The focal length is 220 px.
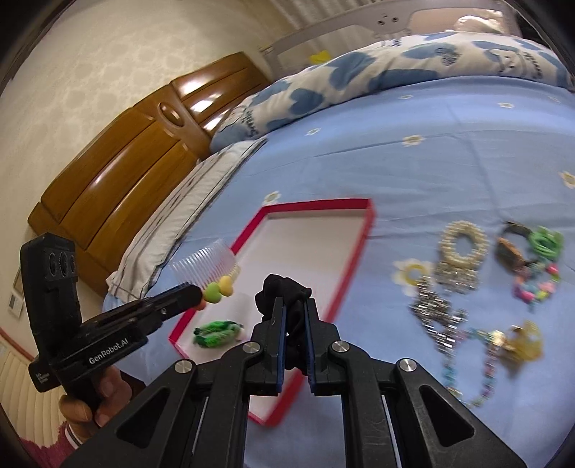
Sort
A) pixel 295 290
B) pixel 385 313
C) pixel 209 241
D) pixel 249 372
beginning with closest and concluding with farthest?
pixel 249 372 → pixel 295 290 → pixel 385 313 → pixel 209 241

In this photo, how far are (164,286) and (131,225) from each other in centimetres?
55.1

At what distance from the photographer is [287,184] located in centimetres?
47.1

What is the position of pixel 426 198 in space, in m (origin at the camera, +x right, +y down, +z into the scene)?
(0.181, -0.066, 0.256)

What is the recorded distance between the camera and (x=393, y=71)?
523 millimetres

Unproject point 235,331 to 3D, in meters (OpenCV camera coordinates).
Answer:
(-0.069, 0.101, 0.248)

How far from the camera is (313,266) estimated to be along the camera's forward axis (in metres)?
0.283

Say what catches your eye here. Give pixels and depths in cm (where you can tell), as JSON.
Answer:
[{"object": "black scrunchie", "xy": [284, 288], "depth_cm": 12.9}, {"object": "green band", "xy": [216, 333]}, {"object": "pearl bracelet", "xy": [464, 243]}, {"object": "silver chain", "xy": [437, 317]}, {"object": "watch", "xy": [510, 250]}, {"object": "blue sheet", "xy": [449, 162], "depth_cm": 26.7}]

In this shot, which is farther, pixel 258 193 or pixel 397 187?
pixel 258 193

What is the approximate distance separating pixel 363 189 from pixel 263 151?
0.520m

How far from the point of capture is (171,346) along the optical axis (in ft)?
0.984

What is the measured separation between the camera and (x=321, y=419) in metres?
0.148

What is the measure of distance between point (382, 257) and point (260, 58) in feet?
6.092

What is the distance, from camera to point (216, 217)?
21.92 inches

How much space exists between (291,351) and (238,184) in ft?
1.991

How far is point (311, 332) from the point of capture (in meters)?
0.090

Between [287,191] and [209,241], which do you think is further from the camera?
[209,241]

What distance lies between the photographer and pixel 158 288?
1.535 feet
